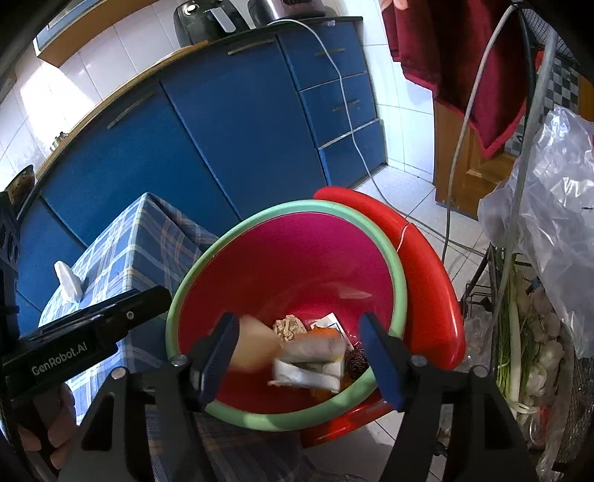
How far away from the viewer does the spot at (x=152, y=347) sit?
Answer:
Approx. 17.1 centimeters
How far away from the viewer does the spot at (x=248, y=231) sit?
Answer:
Approx. 29.0 centimeters
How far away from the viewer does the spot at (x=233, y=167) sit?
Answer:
Approx. 64.6 centimeters
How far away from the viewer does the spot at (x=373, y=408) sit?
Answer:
Approx. 30.2 centimeters
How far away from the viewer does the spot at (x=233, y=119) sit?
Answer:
Approx. 55.8 centimeters
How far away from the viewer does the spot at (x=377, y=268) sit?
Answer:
Approx. 23.2 centimeters
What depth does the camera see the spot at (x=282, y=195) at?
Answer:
Approx. 81.8 centimeters
